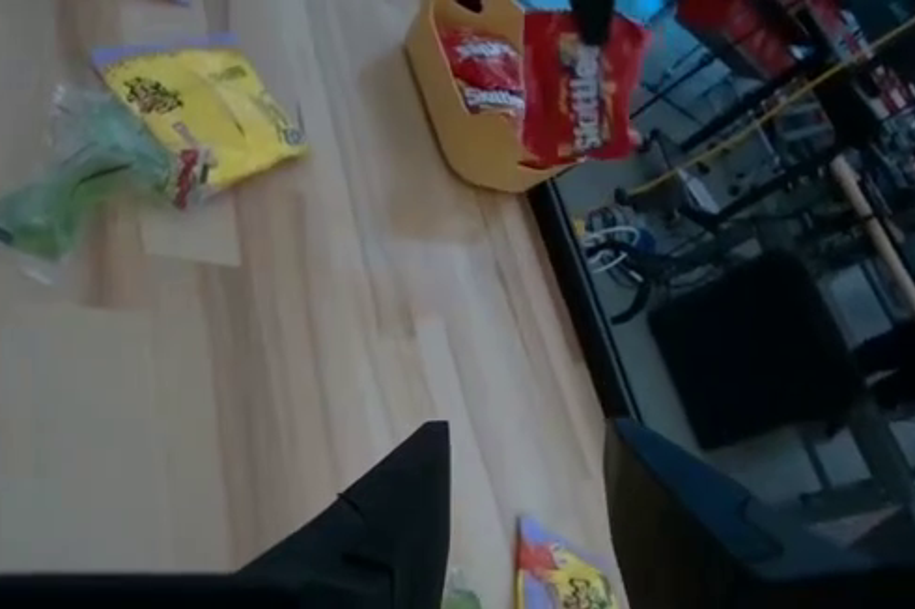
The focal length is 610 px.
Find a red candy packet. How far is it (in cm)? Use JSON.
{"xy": [581, 77], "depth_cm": 32.2}
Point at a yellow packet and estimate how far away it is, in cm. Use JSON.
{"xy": [185, 84], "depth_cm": 28.4}
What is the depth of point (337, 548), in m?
0.062
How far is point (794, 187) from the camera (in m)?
2.723
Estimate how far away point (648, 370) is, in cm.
233.1
